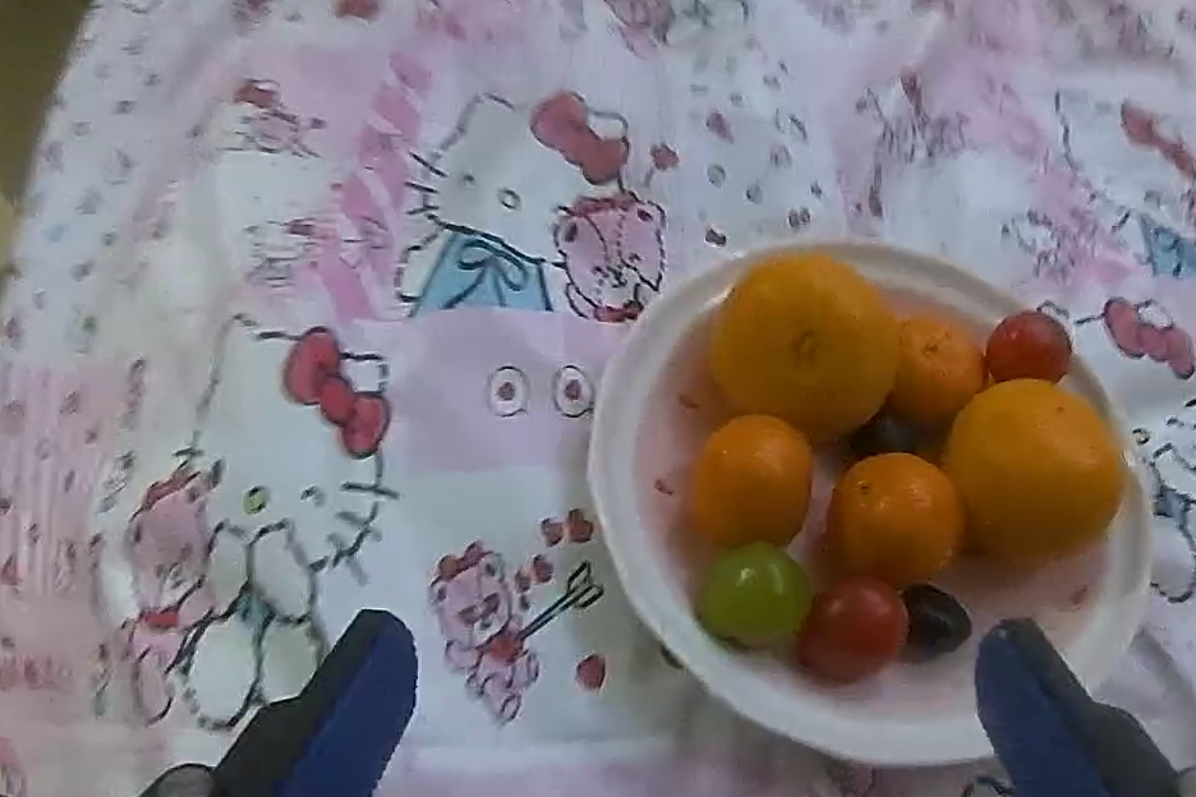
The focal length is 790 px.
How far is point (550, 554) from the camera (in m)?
0.233
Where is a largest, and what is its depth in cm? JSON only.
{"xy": [803, 344], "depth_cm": 23.9}
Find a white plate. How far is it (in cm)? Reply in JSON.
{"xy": [1109, 603], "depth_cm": 23.0}
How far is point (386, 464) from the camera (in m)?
0.237
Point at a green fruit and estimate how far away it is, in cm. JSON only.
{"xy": [751, 597], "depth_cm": 21.5}
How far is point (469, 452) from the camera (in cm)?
24.4
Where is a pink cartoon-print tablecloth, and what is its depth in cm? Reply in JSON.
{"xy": [460, 309], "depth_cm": 26.8}
